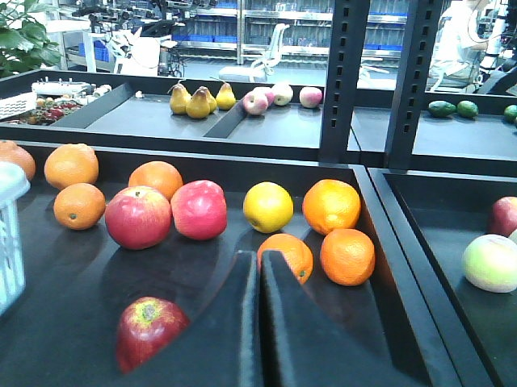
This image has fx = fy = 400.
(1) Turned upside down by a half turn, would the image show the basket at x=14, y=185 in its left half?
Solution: no
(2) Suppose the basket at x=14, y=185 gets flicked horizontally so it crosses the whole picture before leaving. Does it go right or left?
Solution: right
